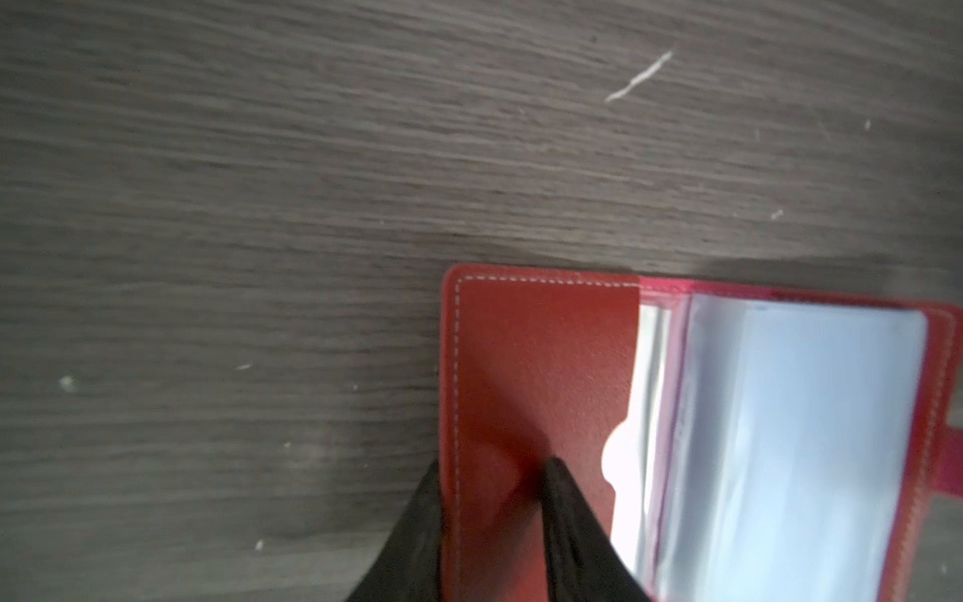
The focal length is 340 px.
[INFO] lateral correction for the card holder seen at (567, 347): Right.
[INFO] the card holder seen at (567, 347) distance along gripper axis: 1 centimetre.
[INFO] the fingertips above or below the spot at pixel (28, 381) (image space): Below.
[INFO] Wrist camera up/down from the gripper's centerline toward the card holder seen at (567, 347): Up.
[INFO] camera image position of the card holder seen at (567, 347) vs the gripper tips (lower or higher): Higher.
